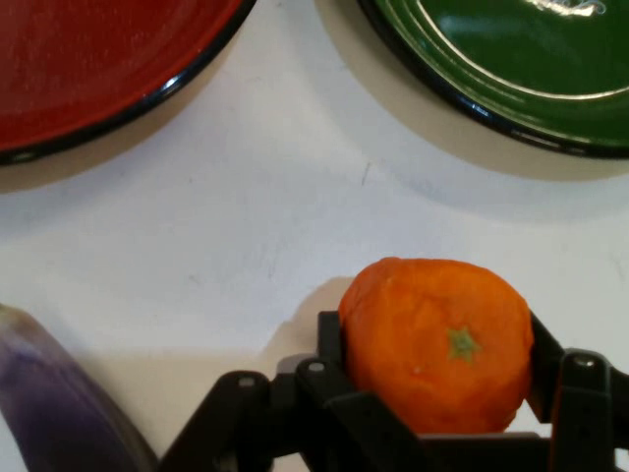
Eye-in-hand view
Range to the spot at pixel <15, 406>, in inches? 7.7
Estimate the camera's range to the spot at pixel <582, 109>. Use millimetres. 267
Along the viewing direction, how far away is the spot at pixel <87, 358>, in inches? 8.9
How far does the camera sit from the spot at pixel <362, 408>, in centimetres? 11.1
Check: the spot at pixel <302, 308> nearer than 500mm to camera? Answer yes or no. Yes.
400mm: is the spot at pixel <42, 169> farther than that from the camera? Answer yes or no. No.
